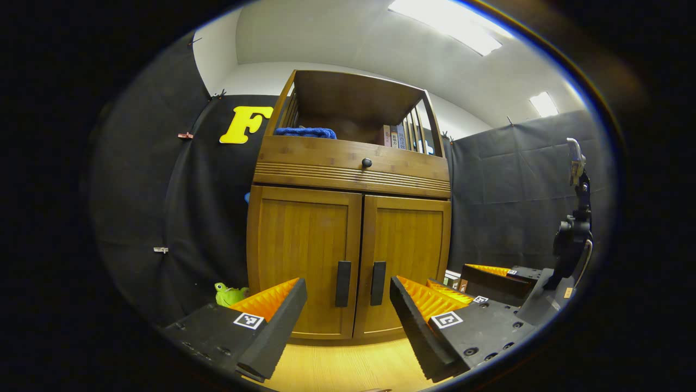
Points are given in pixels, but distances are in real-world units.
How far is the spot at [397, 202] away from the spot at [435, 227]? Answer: Around 0.153 m, point to point.
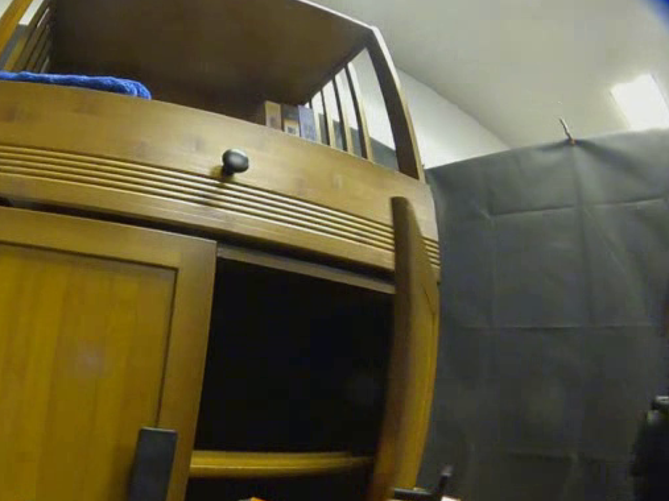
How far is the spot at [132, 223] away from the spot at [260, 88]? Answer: Around 0.648 m, point to point.
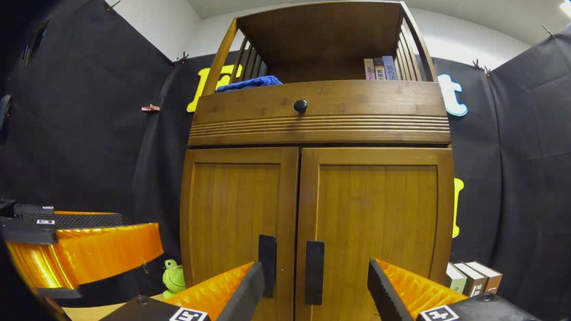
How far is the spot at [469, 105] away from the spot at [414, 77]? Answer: Around 0.649 m, point to point.
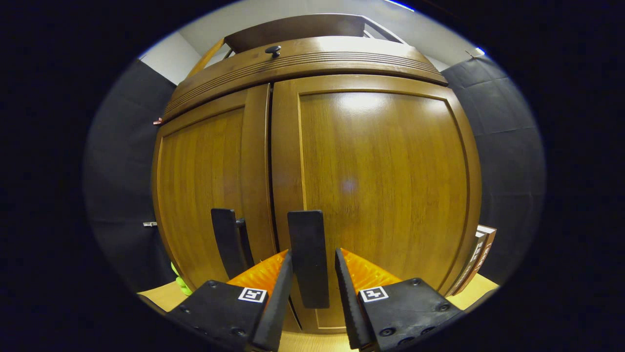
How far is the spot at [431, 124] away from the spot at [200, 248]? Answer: Around 0.377 m, point to point.
